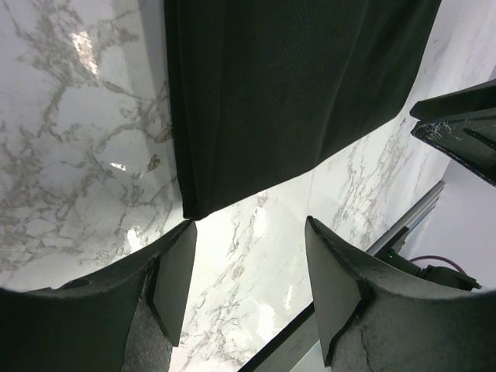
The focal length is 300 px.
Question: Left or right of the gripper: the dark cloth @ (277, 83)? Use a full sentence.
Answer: For alignment with the dark cloth @ (277, 83), the direction of travel is right.

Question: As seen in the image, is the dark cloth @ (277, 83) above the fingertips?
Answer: Yes.

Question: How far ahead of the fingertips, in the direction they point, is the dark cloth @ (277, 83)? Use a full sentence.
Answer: The approach-axis offset between the TCP and the dark cloth @ (277, 83) is 47mm.

